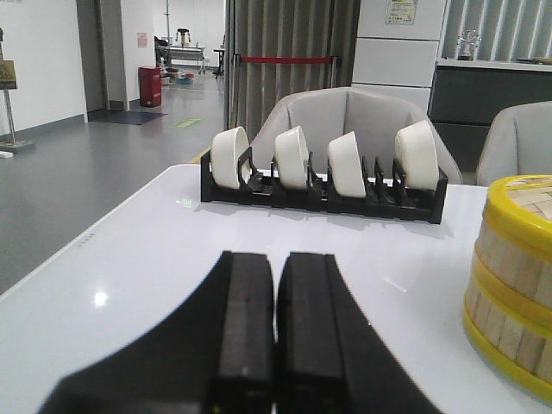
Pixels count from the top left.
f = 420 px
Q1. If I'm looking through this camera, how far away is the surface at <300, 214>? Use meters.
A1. Somewhere near 0.694 meters.

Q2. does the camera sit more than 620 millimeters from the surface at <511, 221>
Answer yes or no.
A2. No

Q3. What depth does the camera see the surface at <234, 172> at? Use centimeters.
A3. Around 70.3 centimeters.

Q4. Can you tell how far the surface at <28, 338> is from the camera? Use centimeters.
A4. 38.8 centimeters, roughly.

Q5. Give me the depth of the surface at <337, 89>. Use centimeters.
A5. 107.9 centimeters from the camera.

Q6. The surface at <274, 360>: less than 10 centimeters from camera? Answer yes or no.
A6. Yes

